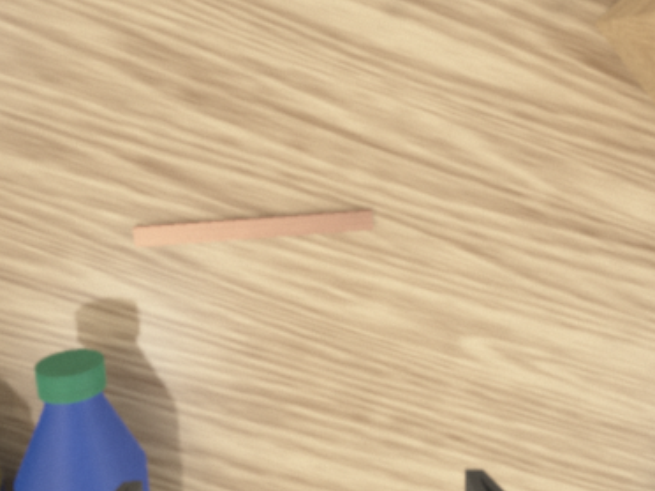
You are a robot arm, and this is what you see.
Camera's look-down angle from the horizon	75 degrees
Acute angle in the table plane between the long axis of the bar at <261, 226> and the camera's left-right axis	4 degrees
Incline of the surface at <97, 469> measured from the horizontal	44 degrees
